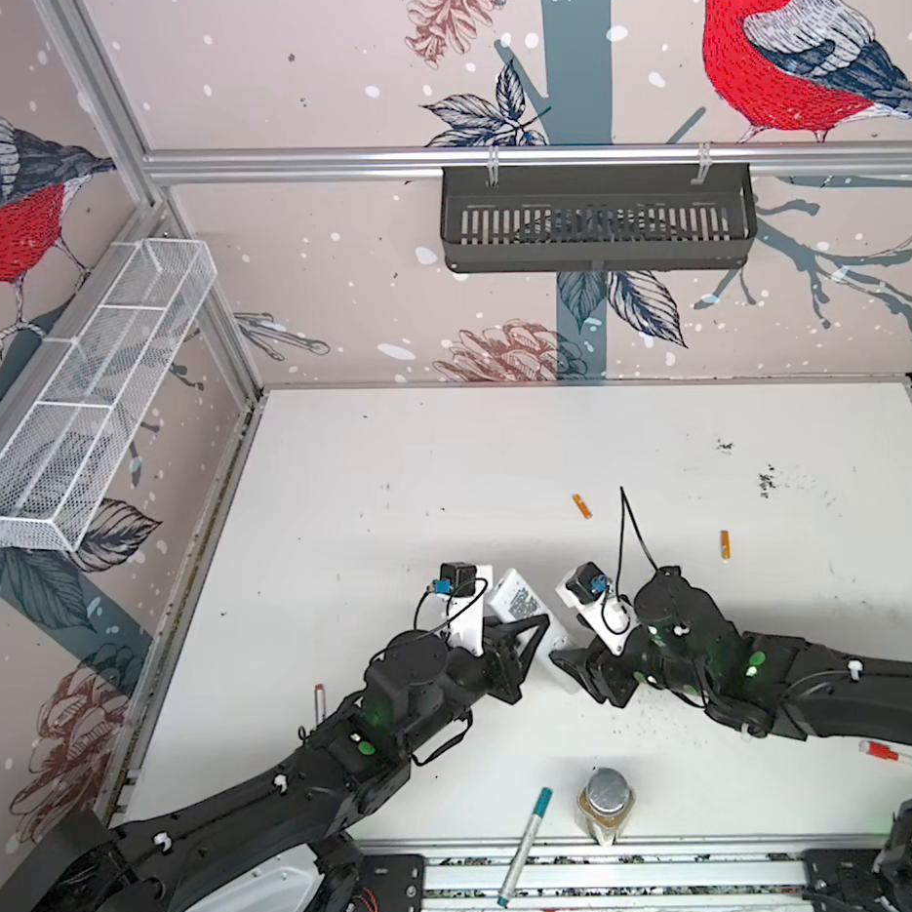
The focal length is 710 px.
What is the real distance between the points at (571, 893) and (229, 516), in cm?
71.8
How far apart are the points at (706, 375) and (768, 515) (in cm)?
31.4
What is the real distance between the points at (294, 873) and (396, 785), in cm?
10.5
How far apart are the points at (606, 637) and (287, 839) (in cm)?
32.9
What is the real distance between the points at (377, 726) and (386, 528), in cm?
47.5
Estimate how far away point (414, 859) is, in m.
0.767
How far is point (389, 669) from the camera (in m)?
0.621
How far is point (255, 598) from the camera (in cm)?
99.5
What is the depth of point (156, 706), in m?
0.901
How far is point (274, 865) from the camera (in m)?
0.601
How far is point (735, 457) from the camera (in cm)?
114.7
